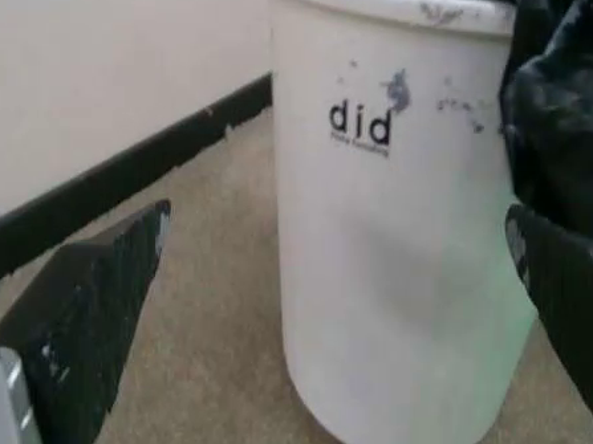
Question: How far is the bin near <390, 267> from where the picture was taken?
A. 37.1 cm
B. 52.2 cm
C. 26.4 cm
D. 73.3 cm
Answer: C

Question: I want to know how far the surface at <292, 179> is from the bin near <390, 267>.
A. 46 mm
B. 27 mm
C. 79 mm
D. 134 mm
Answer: C

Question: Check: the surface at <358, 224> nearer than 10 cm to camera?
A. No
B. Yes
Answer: A

